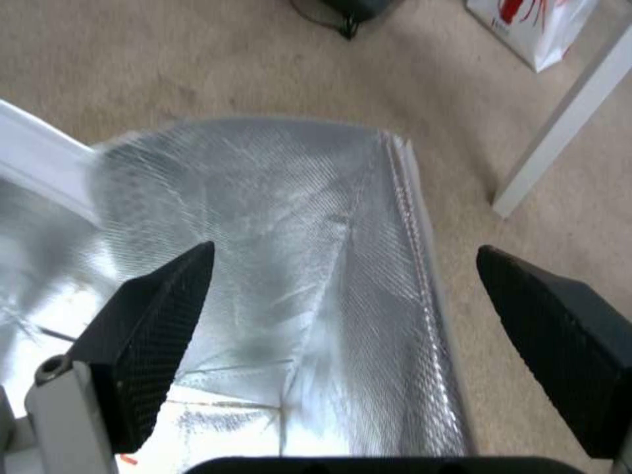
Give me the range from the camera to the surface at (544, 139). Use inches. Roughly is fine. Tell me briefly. Depth: 19 in.
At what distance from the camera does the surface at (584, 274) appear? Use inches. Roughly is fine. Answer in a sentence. It's about 21 in away.
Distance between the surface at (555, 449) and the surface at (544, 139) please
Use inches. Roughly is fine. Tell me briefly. About 13 in, straight-line.
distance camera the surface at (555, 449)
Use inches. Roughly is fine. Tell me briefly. About 15 in.
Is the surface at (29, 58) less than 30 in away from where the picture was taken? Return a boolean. True
